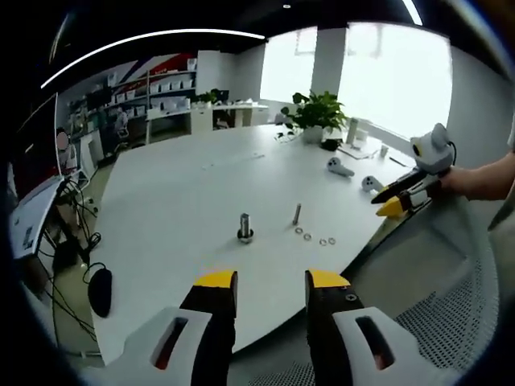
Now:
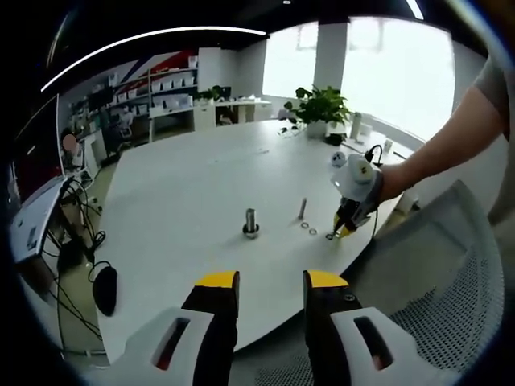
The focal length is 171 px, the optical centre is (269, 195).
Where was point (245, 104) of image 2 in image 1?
[243, 108]
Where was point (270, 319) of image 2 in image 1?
[265, 323]
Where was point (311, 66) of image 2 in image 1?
[308, 71]
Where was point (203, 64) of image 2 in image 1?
[201, 67]
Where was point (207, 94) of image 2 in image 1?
[204, 97]
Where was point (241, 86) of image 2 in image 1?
[239, 90]
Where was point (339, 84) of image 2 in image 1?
[337, 90]
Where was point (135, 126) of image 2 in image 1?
[133, 127]
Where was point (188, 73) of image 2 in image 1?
[187, 75]
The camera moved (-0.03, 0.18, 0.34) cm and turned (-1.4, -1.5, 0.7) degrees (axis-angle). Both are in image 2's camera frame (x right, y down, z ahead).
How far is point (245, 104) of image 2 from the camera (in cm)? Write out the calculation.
In image 1: (243, 108)
Lens distortion: too large to triangulate
Depth ≈ 310.3 cm
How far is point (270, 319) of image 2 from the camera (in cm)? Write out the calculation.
In image 1: (265, 323)
Lens distortion: too large to triangulate
Depth ≈ 22.2 cm
